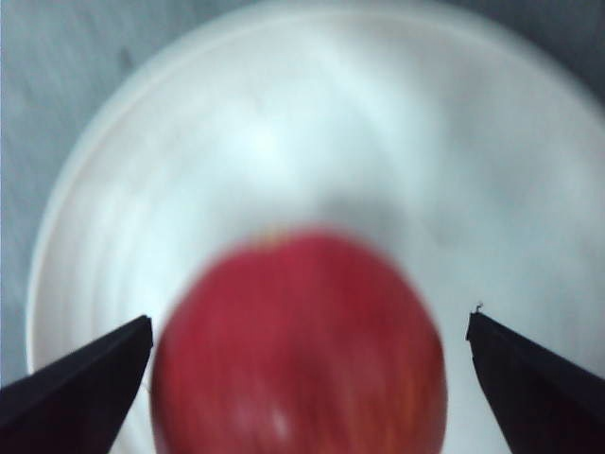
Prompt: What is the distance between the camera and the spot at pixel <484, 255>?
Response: Roughly 14.7 cm from the viewpoint.

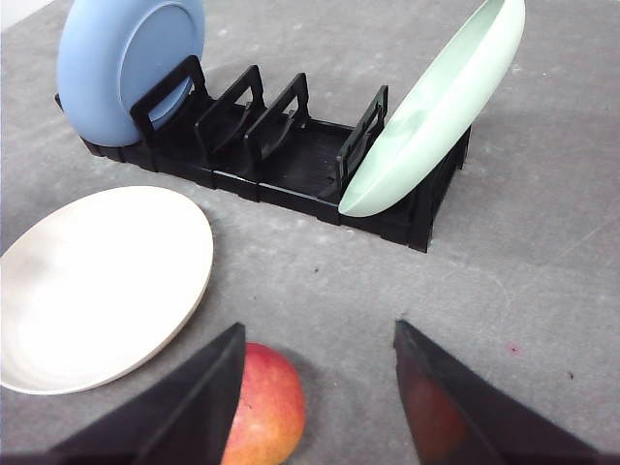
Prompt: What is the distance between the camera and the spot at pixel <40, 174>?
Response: Roughly 49.9 cm from the viewpoint.

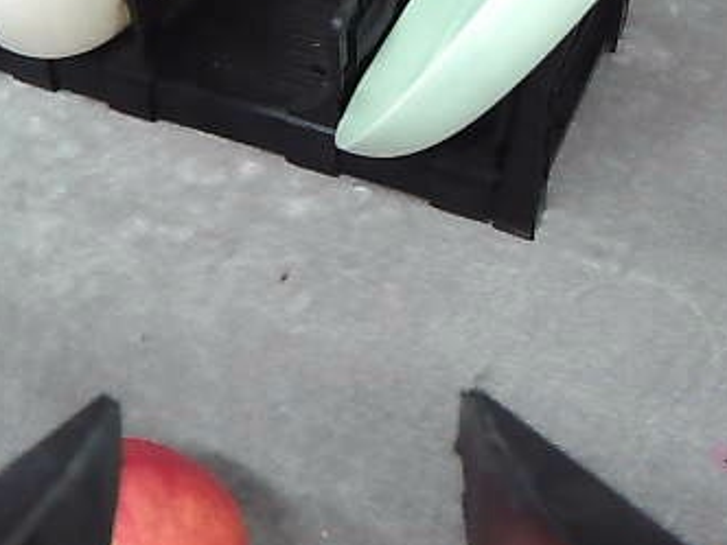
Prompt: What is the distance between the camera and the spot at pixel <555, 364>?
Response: Roughly 34.0 cm from the viewpoint.

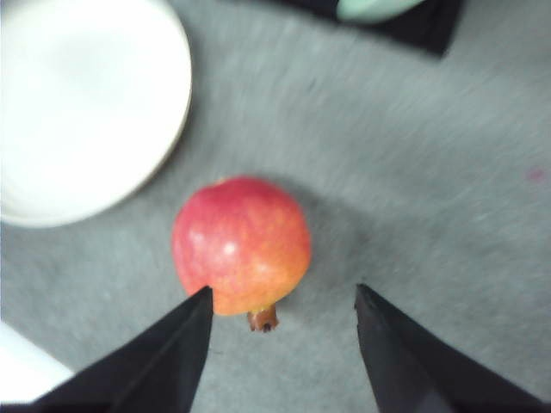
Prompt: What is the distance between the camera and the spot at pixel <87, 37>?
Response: Roughly 32.5 cm from the viewpoint.

